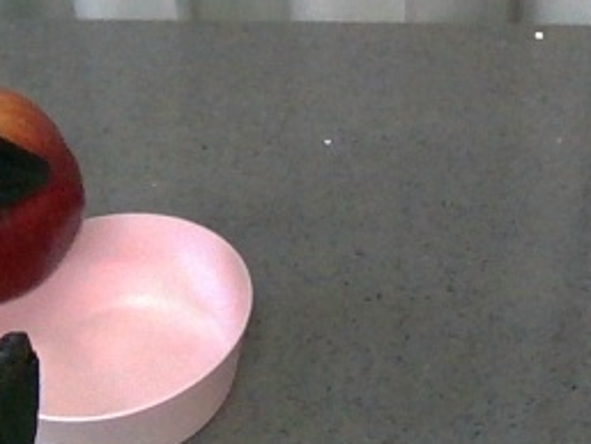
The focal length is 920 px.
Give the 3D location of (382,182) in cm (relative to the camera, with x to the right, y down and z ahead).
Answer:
(5.2, -2.4, 54.0)

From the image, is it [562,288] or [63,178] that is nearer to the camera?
[63,178]

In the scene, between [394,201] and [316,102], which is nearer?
[394,201]

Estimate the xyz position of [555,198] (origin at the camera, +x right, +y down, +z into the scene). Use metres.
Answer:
(0.149, -0.013, 0.519)

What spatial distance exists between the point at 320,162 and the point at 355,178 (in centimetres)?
2.7

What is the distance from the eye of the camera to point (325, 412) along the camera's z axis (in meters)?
0.403

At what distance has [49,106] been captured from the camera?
0.621 m

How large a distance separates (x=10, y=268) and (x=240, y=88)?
0.997 ft

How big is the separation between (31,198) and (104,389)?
0.104 m

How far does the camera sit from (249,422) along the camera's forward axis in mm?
400

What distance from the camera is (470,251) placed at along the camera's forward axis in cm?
48.6

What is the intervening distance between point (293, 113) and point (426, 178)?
0.112 metres

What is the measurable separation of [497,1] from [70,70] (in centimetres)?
32.8

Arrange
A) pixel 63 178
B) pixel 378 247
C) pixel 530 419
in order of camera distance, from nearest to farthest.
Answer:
pixel 63 178 → pixel 530 419 → pixel 378 247

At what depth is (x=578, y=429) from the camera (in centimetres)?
39.0

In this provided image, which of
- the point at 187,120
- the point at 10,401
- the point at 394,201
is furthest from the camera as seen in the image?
the point at 187,120

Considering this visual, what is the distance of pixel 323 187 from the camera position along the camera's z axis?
53.7cm

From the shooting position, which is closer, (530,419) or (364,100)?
(530,419)

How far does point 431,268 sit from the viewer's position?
477mm

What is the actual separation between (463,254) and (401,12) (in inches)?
10.79

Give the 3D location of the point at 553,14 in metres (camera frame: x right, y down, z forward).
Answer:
(0.198, -0.160, 0.687)

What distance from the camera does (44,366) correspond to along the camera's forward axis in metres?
0.425

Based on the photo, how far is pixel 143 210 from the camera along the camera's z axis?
52.4 centimetres
